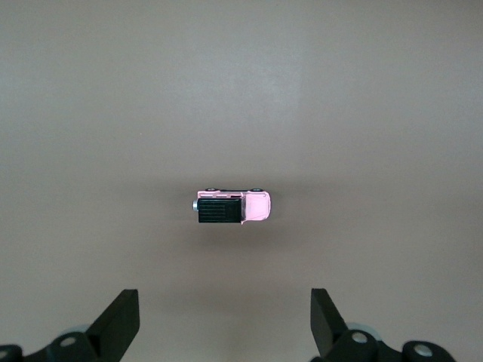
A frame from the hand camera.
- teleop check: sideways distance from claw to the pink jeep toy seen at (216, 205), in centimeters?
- Left by 3.4 centimeters
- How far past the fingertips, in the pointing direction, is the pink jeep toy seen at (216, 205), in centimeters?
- About 31.1 centimeters
